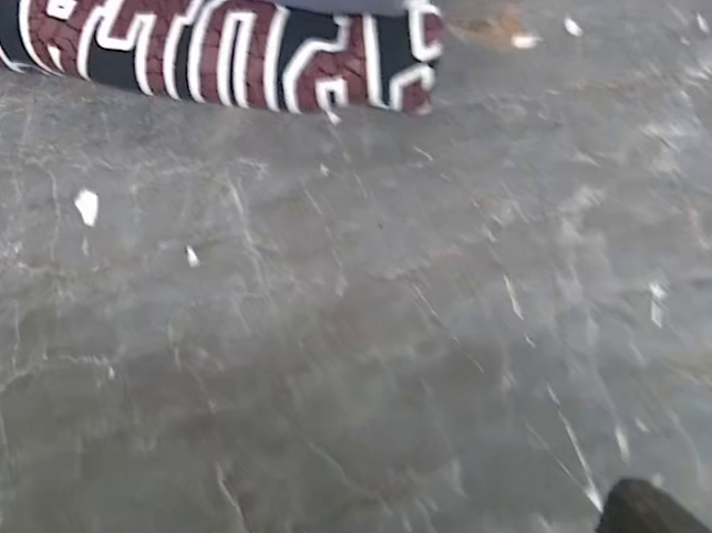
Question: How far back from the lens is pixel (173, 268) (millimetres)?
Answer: Somewhere near 192 millimetres.

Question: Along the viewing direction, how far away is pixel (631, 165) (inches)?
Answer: It's roughly 8.0 inches from the lens.

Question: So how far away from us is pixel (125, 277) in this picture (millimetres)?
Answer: 191 millimetres, roughly.

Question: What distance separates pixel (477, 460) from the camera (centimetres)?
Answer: Pixel (477, 460) sits about 17.1 centimetres away.

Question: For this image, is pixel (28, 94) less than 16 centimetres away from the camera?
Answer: No

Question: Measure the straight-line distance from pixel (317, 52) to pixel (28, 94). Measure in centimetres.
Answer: The distance is about 10.1 centimetres.

